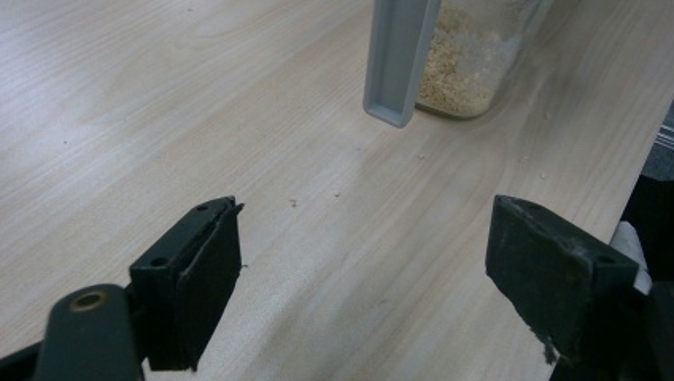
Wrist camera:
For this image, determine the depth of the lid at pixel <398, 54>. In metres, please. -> About 0.129 m
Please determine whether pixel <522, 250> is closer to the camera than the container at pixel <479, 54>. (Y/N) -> Y
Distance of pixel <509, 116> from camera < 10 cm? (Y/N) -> N
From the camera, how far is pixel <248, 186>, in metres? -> About 0.163 m
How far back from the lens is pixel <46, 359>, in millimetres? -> About 49 mm
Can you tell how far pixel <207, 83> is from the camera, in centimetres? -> About 20.3 cm
